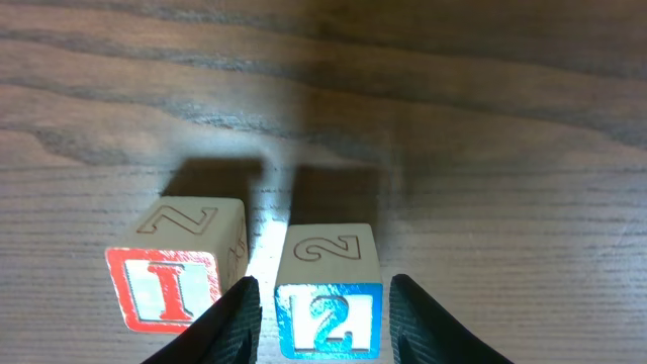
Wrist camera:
From the wrist camera view, how far is the light blue block from the fingertips (millimetres)? Return JSON. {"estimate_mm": 9}
